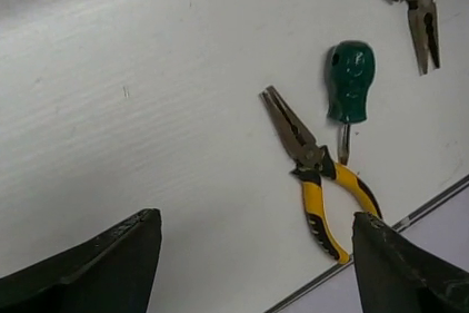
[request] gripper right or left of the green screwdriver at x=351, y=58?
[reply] Left.
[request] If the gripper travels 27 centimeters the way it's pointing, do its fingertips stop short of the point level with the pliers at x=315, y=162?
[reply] No.
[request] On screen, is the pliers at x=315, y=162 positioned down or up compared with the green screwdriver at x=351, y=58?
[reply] Down.
